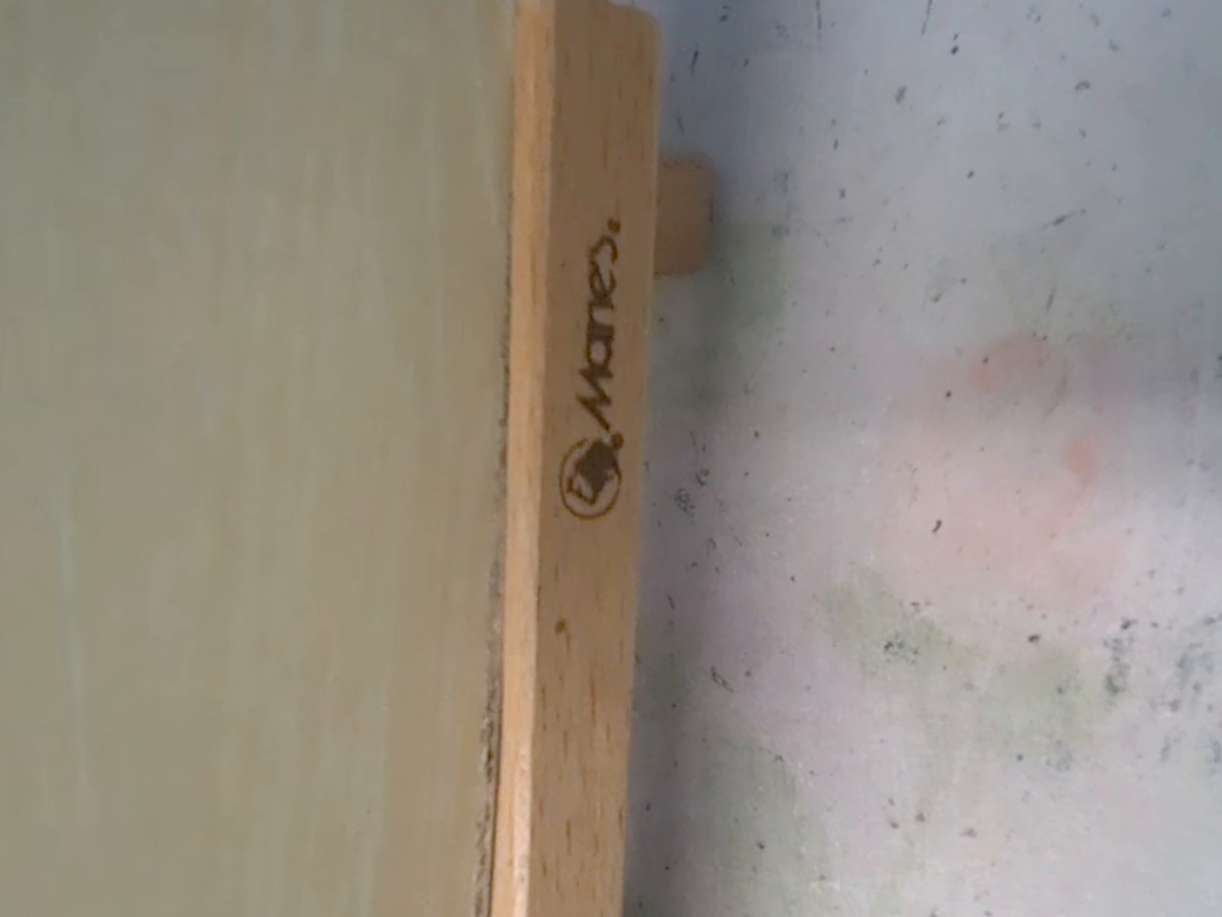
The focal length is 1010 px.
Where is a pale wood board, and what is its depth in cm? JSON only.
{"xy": [581, 247], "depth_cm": 14.0}
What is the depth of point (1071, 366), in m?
0.16
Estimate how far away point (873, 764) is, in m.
0.19
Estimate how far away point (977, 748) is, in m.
0.18
